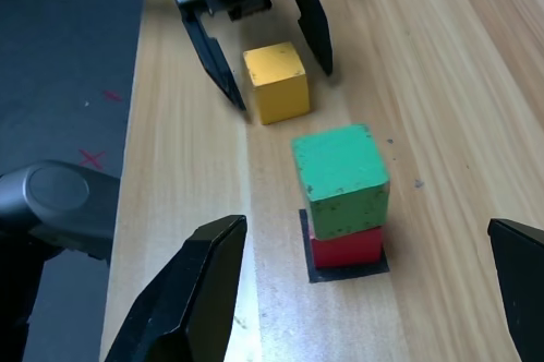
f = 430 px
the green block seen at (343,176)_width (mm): 42
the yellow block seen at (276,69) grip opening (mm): 39
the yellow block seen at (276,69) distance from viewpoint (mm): 313
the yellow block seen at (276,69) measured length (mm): 55
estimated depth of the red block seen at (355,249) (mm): 251
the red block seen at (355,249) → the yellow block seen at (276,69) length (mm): 150
